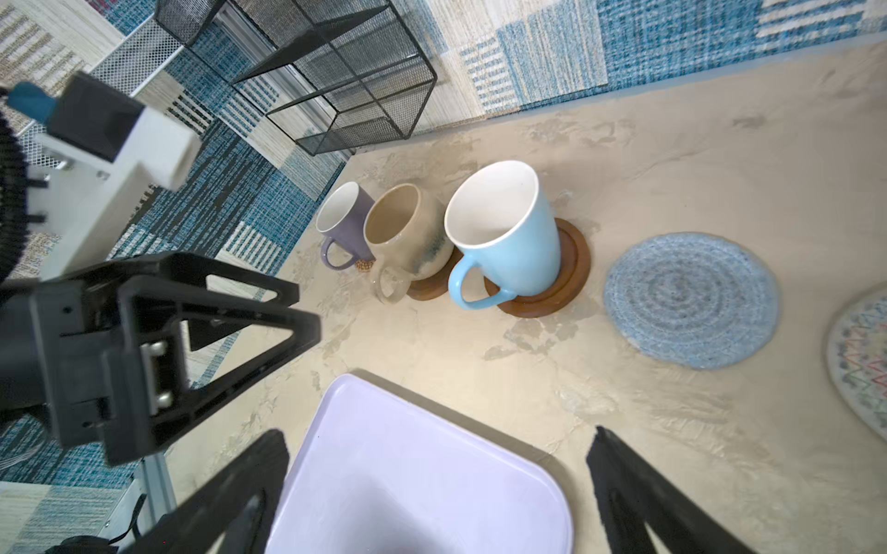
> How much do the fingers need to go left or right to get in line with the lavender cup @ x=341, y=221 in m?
0.129 meters to the left
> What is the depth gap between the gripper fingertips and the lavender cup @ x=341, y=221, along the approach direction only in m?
0.356 meters
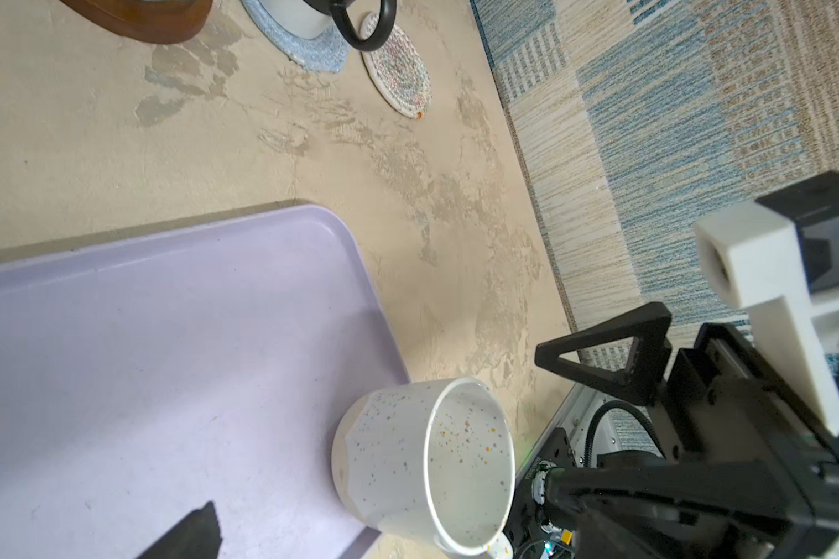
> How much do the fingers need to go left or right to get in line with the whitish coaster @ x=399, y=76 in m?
0.009 meters to the right
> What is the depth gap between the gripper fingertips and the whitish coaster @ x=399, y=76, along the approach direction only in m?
0.401 meters
